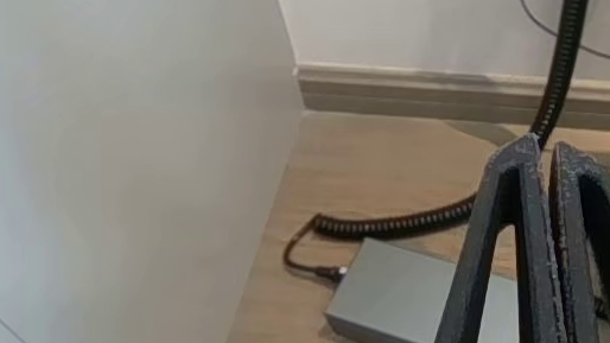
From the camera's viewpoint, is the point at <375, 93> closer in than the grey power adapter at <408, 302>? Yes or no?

no

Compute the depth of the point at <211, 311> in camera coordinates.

84.4 cm

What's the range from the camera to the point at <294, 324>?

87.9 cm

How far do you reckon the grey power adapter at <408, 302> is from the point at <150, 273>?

25.6 cm

